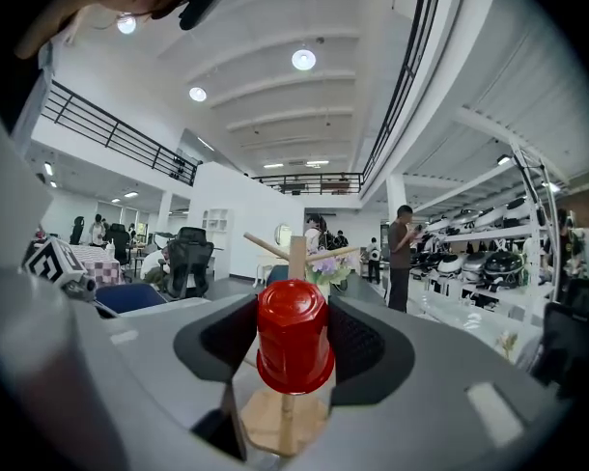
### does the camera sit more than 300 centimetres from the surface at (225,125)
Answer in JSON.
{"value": true}

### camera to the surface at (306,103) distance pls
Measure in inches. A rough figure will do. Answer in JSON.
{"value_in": 171}

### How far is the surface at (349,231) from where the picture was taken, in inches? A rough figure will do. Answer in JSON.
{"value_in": 205}

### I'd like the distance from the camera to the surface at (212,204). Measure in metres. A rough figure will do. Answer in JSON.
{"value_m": 4.09}

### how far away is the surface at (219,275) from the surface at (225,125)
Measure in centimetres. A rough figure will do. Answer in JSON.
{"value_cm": 655}

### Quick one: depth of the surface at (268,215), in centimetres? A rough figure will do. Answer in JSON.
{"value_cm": 372}

